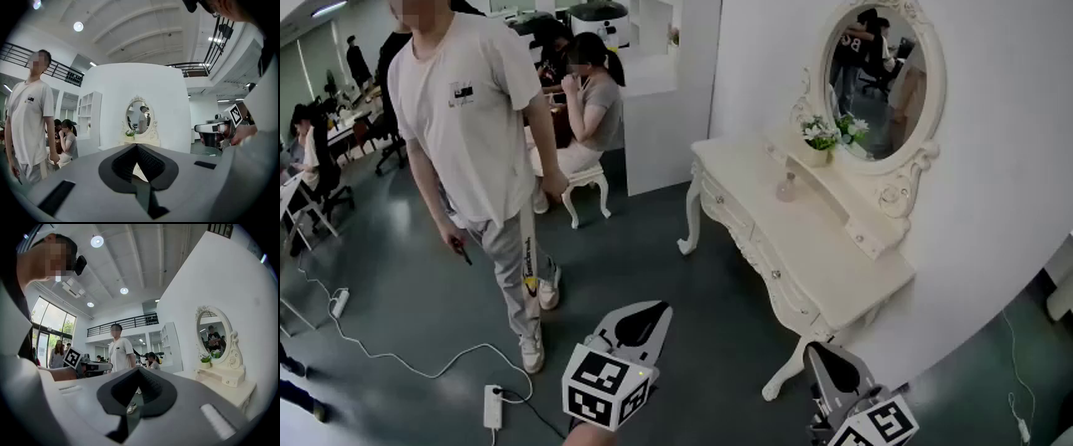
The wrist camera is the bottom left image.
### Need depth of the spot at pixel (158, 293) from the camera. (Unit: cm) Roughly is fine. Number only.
465

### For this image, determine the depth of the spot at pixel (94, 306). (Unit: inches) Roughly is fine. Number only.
207

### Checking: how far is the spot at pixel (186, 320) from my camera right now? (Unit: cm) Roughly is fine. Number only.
105

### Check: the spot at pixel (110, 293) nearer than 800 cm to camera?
Yep.

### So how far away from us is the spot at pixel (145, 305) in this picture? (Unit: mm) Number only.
5071

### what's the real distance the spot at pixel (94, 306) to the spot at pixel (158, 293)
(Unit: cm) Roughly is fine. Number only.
579

